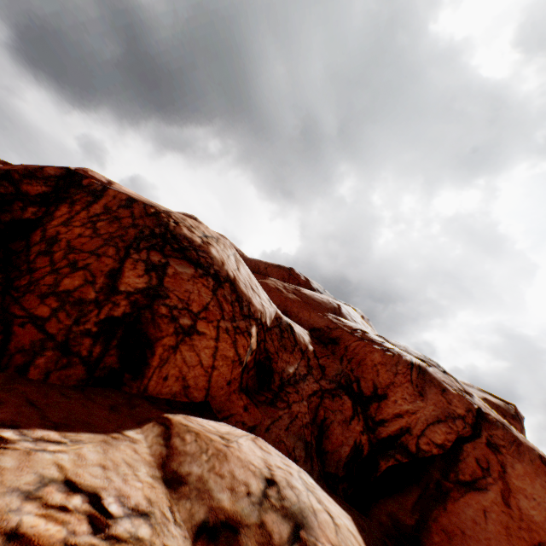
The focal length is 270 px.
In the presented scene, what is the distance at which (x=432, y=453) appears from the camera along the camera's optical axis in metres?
12.2

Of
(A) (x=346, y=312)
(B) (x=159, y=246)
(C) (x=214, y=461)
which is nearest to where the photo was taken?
(C) (x=214, y=461)

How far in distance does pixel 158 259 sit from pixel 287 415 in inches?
294

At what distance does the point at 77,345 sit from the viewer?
263 inches

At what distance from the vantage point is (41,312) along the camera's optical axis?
655cm

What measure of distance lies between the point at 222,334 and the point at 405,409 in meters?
9.31

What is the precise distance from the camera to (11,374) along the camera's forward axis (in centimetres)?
599

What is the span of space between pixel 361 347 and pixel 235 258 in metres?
8.17

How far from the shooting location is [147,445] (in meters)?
5.88

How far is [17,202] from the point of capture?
26.9ft

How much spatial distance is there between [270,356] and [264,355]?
34cm

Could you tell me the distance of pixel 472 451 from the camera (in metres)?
13.1

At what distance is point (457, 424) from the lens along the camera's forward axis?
1290 cm

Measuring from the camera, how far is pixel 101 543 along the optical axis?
11.9ft

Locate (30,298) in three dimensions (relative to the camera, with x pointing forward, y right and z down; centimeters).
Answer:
(687, -611, 63)

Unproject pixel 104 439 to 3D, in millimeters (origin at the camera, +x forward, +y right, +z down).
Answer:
(5418, -3344, 3310)

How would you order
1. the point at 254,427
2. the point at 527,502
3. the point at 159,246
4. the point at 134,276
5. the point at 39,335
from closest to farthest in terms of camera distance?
the point at 39,335
the point at 134,276
the point at 159,246
the point at 254,427
the point at 527,502

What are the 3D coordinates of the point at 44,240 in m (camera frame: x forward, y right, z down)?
(7.96, -6.65, -0.96)

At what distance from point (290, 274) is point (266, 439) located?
16673 mm

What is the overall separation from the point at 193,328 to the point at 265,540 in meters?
5.28

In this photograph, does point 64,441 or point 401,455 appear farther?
point 401,455

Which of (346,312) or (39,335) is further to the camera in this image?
(346,312)

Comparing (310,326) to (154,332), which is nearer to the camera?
(154,332)
